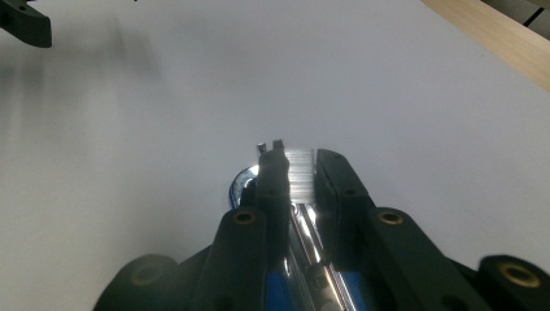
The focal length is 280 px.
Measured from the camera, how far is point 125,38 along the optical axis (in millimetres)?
291

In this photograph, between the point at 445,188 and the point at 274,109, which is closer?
the point at 445,188

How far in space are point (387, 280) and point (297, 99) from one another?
185 millimetres

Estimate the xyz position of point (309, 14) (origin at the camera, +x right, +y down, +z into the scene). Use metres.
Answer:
(0.038, -0.152, 0.300)

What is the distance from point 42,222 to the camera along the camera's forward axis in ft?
0.571

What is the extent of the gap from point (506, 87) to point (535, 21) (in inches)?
75.91

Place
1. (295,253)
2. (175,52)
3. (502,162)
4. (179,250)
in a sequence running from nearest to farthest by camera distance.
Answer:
(295,253) < (179,250) < (502,162) < (175,52)

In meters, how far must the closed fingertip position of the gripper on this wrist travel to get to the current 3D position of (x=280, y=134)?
0.098

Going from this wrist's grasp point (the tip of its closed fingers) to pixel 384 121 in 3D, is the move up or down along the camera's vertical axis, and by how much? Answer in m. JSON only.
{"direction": "up", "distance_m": 0.034}

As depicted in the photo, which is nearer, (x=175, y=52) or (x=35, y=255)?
(x=35, y=255)

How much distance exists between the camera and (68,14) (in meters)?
0.325

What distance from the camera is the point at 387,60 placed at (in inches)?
9.84

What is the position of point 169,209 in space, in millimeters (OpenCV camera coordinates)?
(-65, 33, 176)

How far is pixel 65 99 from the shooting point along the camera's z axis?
24.0 cm

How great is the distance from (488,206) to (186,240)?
7.09 inches

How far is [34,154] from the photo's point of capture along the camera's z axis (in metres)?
0.206

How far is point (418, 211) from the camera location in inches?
6.57

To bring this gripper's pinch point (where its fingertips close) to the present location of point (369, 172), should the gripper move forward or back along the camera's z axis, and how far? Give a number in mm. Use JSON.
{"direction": "forward", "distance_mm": 72}

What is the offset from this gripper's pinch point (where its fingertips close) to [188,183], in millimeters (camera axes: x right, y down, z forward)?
(-65, 10, 74)

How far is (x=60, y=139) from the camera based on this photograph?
214 millimetres

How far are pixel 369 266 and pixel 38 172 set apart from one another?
0.748ft

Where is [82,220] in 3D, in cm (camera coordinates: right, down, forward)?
(-11.9, 4.0, 17.3)

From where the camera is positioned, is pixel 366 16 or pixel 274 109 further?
pixel 366 16

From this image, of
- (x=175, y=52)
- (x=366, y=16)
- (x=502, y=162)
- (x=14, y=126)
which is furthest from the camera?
(x=366, y=16)

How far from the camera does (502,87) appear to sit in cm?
22.3

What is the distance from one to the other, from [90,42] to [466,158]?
0.356m

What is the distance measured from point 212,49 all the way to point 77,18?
0.180m
